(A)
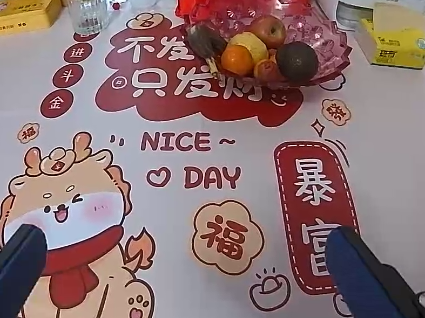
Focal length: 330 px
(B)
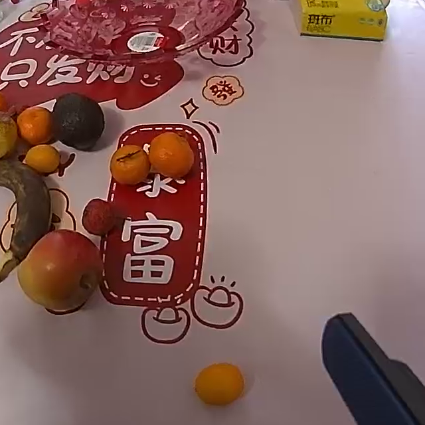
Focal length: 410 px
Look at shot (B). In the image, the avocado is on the left.
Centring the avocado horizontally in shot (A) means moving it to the left.
